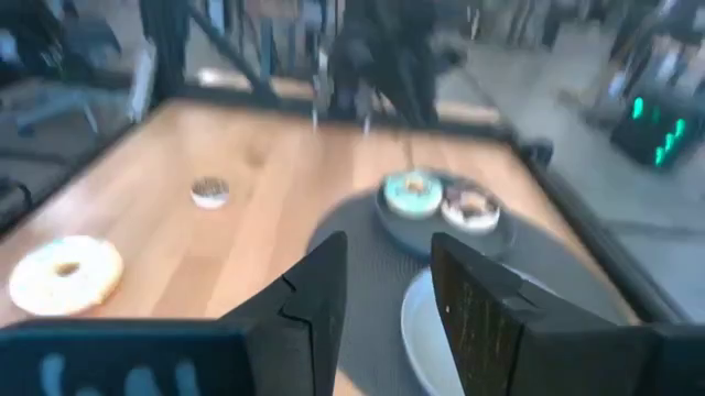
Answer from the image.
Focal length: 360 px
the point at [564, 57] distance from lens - 361.4 centimeters
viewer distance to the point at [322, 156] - 60.4 centimeters
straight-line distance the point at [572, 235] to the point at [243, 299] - 46.0 centimeters
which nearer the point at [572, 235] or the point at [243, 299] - the point at [243, 299]
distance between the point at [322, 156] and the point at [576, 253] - 40.3 centimeters
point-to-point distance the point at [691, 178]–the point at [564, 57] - 177.6 centimeters
